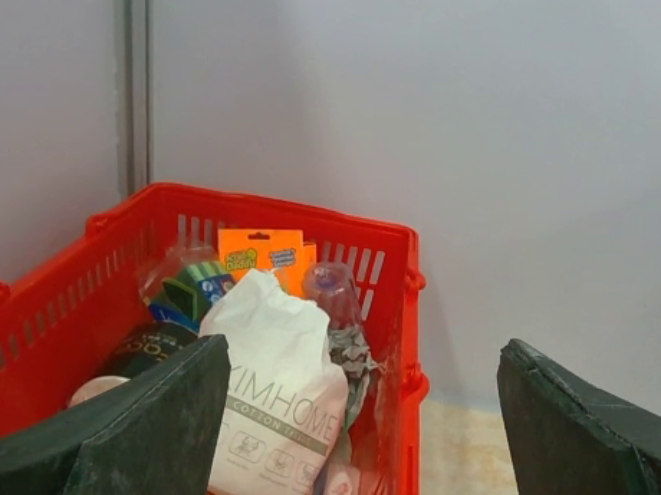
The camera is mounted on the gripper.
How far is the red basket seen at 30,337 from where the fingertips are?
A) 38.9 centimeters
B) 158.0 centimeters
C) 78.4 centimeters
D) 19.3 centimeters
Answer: A) 38.9 centimeters
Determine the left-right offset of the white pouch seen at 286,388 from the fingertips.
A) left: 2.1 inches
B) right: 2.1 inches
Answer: A) left: 2.1 inches
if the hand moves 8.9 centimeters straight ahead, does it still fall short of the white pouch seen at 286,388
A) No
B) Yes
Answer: B) Yes
